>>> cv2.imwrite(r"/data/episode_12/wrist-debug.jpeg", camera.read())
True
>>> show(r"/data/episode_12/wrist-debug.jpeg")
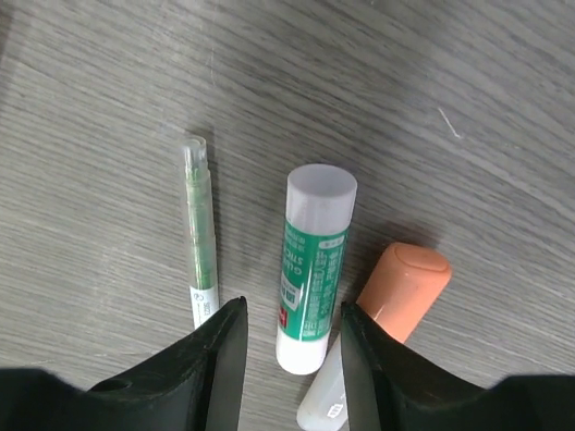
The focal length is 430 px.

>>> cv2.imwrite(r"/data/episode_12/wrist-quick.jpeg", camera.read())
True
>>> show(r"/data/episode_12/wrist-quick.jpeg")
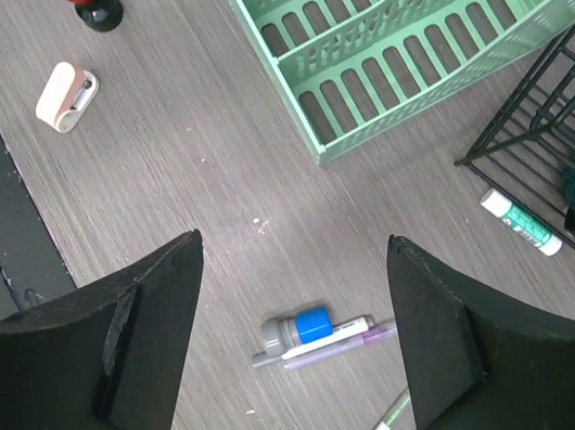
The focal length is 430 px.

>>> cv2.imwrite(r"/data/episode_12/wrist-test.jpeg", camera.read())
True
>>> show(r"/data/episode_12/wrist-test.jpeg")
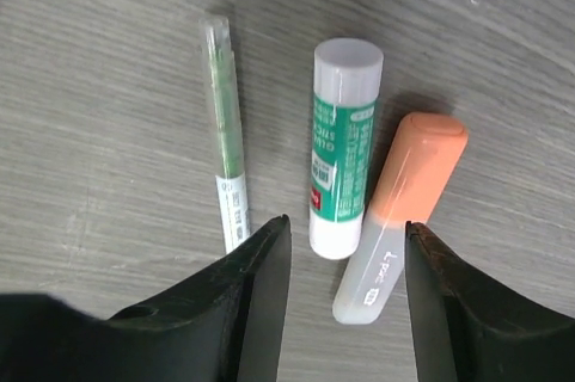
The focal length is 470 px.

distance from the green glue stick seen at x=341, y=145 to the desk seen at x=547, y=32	75 mm
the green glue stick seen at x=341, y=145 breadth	19 mm
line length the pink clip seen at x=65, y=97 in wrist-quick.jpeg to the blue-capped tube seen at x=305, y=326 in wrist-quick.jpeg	308 mm
